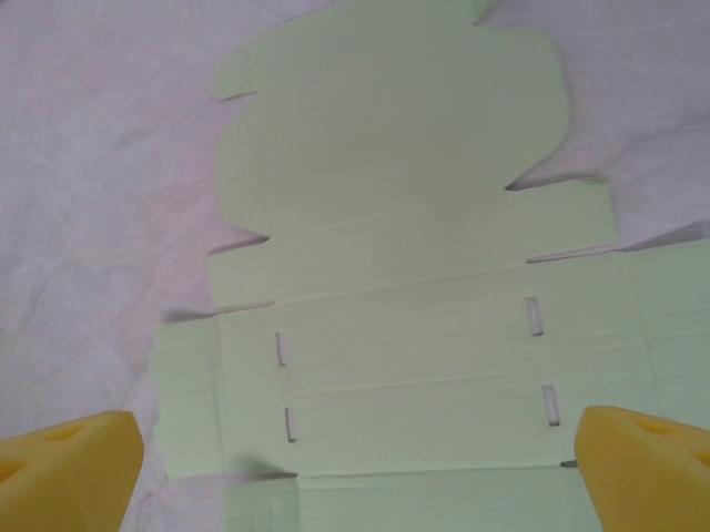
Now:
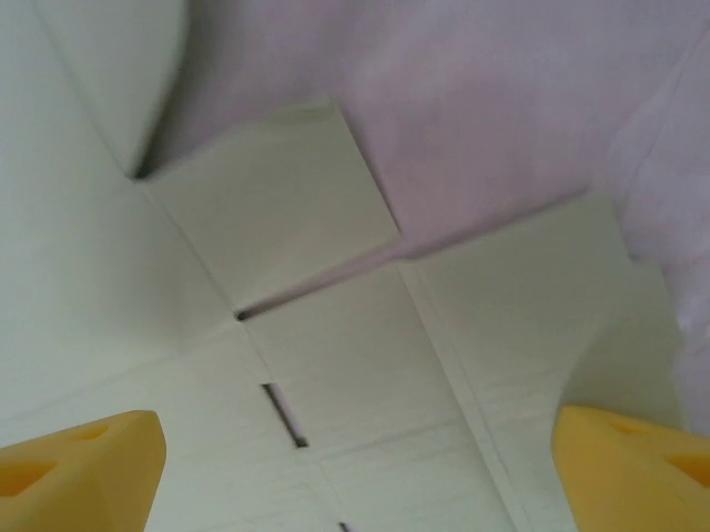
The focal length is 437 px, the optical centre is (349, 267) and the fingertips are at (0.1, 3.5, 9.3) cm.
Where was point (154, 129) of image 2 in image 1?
[523, 173]
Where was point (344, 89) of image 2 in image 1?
[611, 180]
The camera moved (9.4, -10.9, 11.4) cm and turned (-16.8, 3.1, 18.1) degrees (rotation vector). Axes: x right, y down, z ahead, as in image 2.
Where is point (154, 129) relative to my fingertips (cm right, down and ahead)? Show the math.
Same point in image 1: (523, 173)
Lens distortion: small
Corrected for the turn = (523, 173) rotated by (16.8, -3.1, -18.1) degrees = (454, -24)
Disparity in x = 454 - 154 = 300 px
Pixels from centre = 454 - 349 = 105 px
Depth = (focal length · move right - pixels from centre · move ahead) / disparity = (437 · 9.4 - 105 · 11.4) / 300 = (4107.8 - 1197) / 300 = 2910.8 / 300 = 9.7 cm
Right of the camera = (x - centre x) · depth / focal length = (154 - 349) · 9.7 / 437 = -4.3 cm
Down from the camera = (y - centre y) · depth / focal length = (129 - 267) · 9.7 / 437 = -3.1 cm
Offset = (right, down, depth) - fingertips = (-4.3, -3.1, 9.7) - (0.1, 3.5, 9.3) = (-4.4, -6.6, 0.4) cm
Between the fingers? no
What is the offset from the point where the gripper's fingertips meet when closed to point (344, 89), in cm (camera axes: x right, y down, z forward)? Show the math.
Same point in image 1: (611, 180)
Lens distortion: small
Corrected for the turn = (611, 180) rotated by (16.8, -3.1, -18.1) degrees = (549, -45)
Disparity in x = 549 - 344 = 205 px
Pixels from centre = 549 - 349 = 200 px
Depth = (focal length · move right - pixels from centre · move ahead) / disparity = (437 · 9.4 - 200 · 11.4) / 205 = (4107.8 - 2280) / 205 = 1827.8 / 205 = 8.9 cm
Right of the camera = (x - centre x) · depth / focal length = (344 - 349) · 8.9 / 437 = -0.1 cm
Down from the camera = (y - centre y) · depth / focal length = (89 - 267) · 8.9 / 437 = -3.6 cm
Offset = (right, down, depth) - fingertips = (-0.1, -3.6, 8.9) - (0.1, 3.5, 9.3) = (-0.2, -7.1, -0.4) cm
Between the fingers? no
